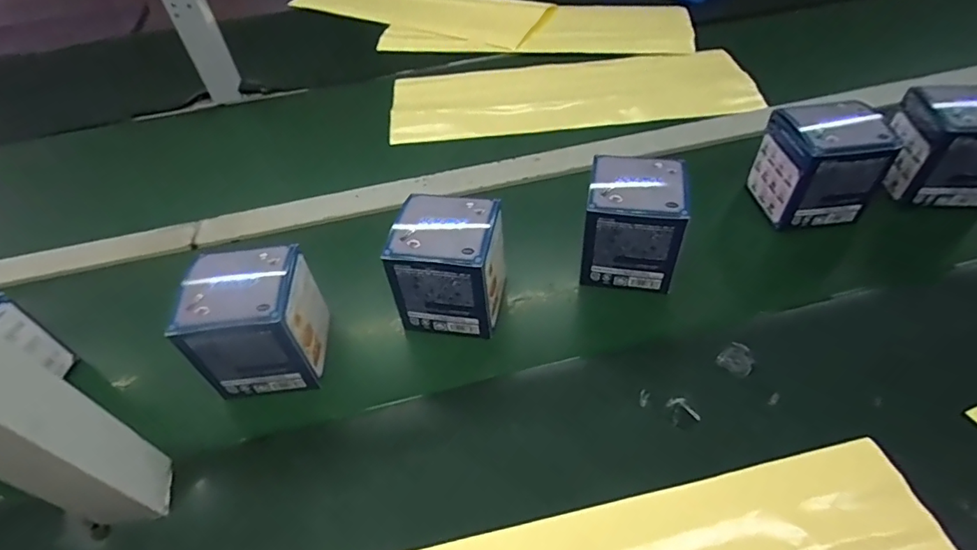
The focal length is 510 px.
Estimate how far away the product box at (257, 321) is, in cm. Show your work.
Opposite edges: (164, 333), (328, 333)
Real span ~ 13.2 cm
Apparent span = 328 - 164 = 164 px
Distance from the camera = focal length * real span / apparent span = 510 * 13.2 / 164 = 41.0 cm
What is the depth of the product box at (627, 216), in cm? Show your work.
Opposite edges: (634, 157), (634, 289)
Real span ~ 11.9 cm
Apparent span = 289 - 157 = 132 px
Distance from the camera = focal length * real span / apparent span = 510 * 11.9 / 132 = 46.0 cm
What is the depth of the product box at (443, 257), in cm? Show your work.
Opposite edges: (443, 195), (443, 333)
Real span ~ 11.8 cm
Apparent span = 333 - 195 = 138 px
Distance from the camera = focal length * real span / apparent span = 510 * 11.8 / 138 = 43.6 cm
